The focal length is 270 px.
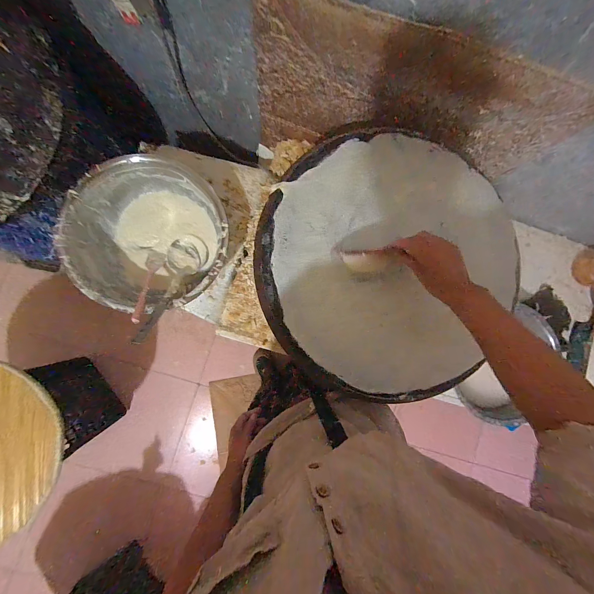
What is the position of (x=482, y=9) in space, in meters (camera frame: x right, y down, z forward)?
(0.277, -0.429, 0.397)

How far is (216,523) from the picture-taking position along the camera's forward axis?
46.4cm

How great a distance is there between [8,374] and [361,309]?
1.044 meters

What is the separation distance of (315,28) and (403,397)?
27.81 inches

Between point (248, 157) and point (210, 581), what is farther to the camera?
point (248, 157)

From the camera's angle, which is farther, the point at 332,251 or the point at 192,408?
the point at 192,408

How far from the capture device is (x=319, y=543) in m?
0.216

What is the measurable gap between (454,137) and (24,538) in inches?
81.49

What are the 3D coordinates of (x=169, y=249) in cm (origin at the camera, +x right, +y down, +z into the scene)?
(-37.0, -13.9, 77.3)

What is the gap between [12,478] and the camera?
74.8 cm

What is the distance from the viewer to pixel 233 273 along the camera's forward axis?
31.40 inches

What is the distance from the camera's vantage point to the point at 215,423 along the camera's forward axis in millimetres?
1301

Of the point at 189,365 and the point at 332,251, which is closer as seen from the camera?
the point at 332,251

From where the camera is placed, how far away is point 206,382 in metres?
1.305

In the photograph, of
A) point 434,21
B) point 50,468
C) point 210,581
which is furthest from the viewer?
point 50,468

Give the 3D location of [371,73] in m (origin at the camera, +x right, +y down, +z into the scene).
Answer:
(0.148, -0.445, 0.530)

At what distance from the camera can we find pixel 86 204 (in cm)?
70.4

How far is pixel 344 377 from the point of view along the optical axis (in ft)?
1.673

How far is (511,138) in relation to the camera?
0.600m

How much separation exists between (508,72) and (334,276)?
0.470 meters

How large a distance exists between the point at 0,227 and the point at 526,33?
45.26 inches

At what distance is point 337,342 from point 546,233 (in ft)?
2.939

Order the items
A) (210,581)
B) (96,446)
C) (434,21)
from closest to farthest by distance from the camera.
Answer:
(210,581) → (434,21) → (96,446)
